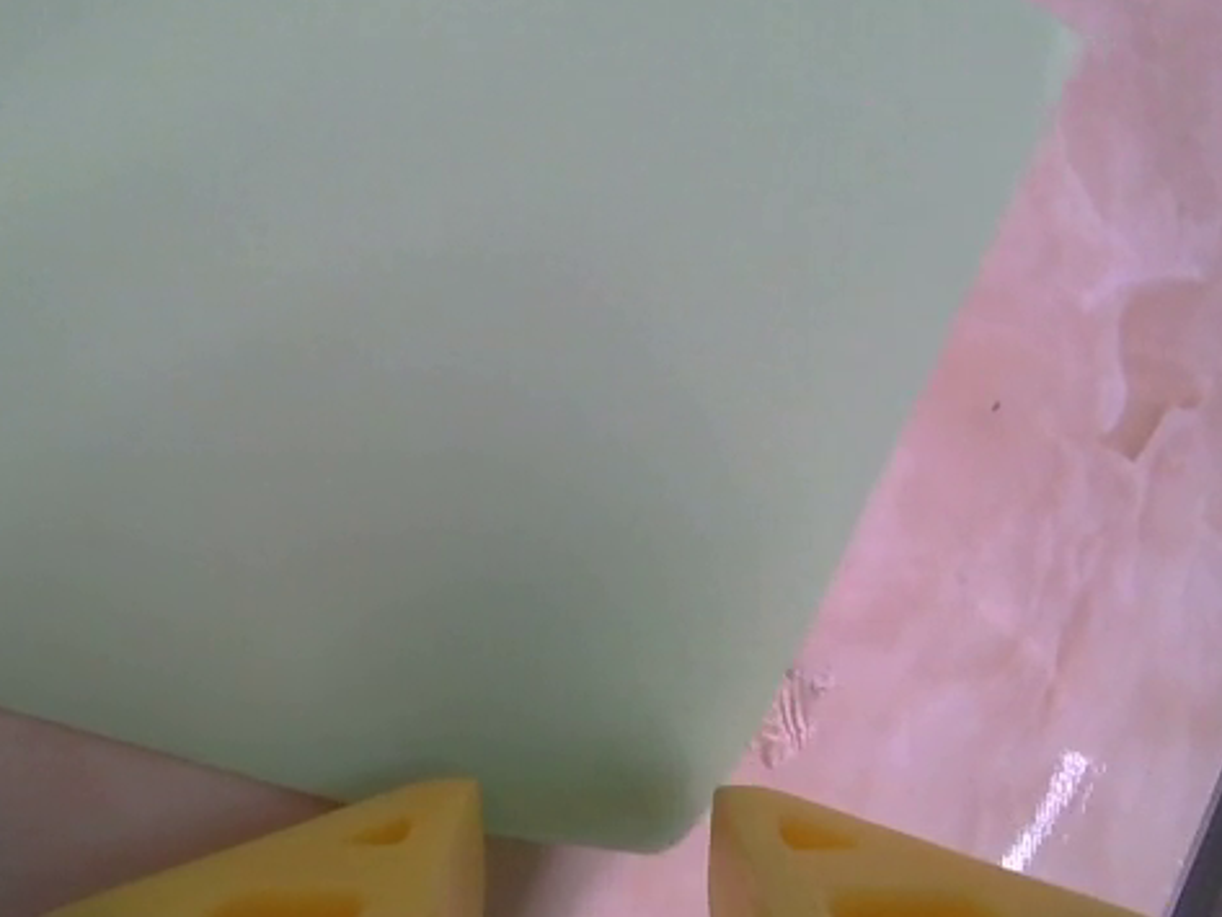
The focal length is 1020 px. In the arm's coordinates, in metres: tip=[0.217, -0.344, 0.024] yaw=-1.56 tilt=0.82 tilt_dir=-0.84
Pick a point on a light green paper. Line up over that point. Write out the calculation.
Light green paper: at (375, 282)
Spot straight below the gripper: (532, 805)
Error right in the picture: about -0.018 m
Error up in the picture: about 0.050 m
Picture right, in the arm's axes = (cos(yaw), sin(yaw)) = (cos(-1.56), sin(-1.56)) = (0.011, -1.000)
Picture up, in the arm's axes = (-sin(yaw), cos(yaw)) = (1.000, 0.011)
Move = error right * picture right + error up * picture up = -0.018 * (0.011, -1.000) + 0.050 * (1.000, 0.011) = (0.050, 0.019) m
Goal = tip + move = (0.217, -0.344) + (0.050, 0.019) = (0.267, -0.325) m
Length of the move = sqrt(0.050^2 + 0.019^2) = 0.053 m
Lined up to begin with (within 0.02 m)? 0.053 >= 0.02, so no
